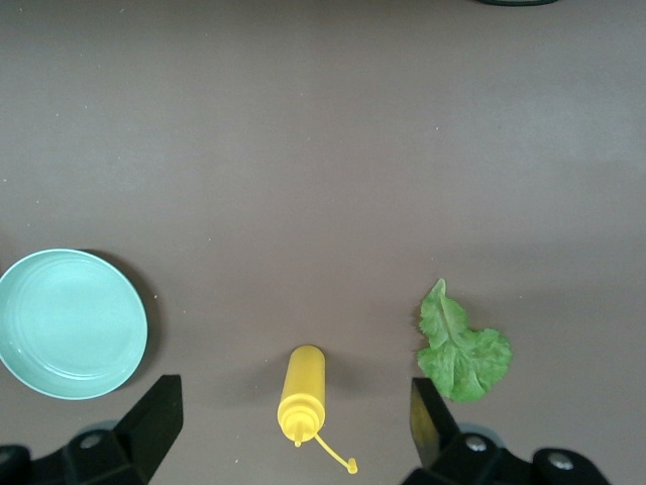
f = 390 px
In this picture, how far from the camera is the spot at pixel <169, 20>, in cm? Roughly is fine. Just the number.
46
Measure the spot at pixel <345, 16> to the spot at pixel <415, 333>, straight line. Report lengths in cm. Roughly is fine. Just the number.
40
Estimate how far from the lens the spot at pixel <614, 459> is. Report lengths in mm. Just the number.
539
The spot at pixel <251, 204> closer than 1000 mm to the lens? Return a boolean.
True
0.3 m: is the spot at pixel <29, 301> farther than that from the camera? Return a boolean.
True
